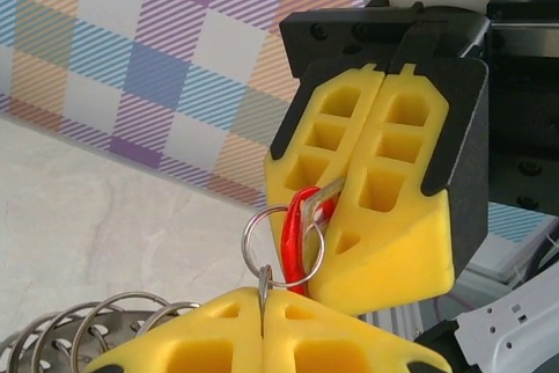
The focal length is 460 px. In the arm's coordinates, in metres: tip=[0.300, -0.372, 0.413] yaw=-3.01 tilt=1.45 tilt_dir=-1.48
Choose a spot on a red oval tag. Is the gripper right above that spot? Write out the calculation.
Red oval tag: pixel (300, 236)
Where the gripper would land: below the picture
Gap right in the picture ≈ 0.006 m
Gap up in the picture ≈ 0.015 m
Picture right, in the arm's axes = (cos(yaw), sin(yaw)) = (cos(-3.01), sin(-3.01)) = (-0.991, -0.131)
Picture up, in the arm's axes = (-sin(yaw), cos(yaw)) = (0.131, -0.991)
Move = gap right × picture right + gap up × picture up = 0.006 × (-0.991, -0.131) + 0.015 × (0.131, -0.991) = (-0.004, -0.016) m
New position = tip + move = (0.300, -0.372) + (-0.004, -0.016) = (0.296, -0.388) m
Distance to move = √((-0.004)² + (-0.016)²) = 0.016 m
Lined up (within 0.02 m)? 0.016 < 0.02, so yes
